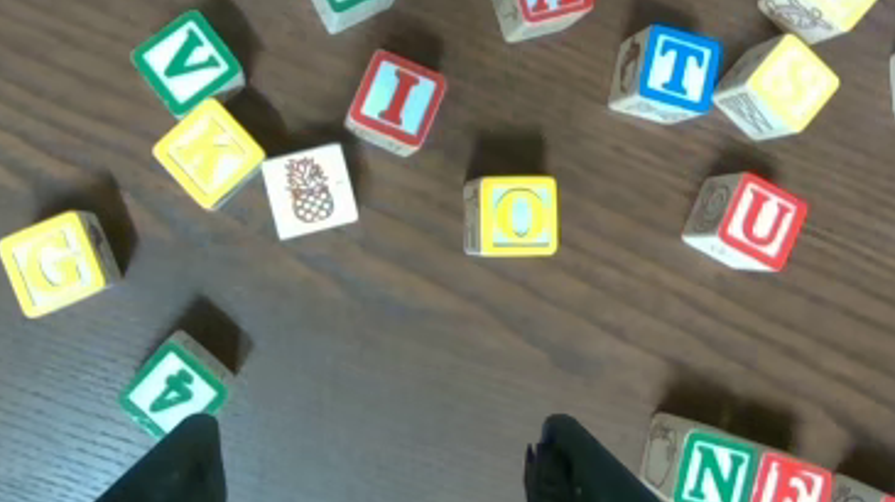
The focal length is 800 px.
Would a rightward swipe starting at the yellow-faced cube at (209, 153), as seen by the camera, head toward the yellow cube at (508, 202)?
=> yes
If the yellow-faced cube at (209, 153) tows the yellow cube at (508, 202) behind it, which way is the pair heading in the image, left or right?
=> left
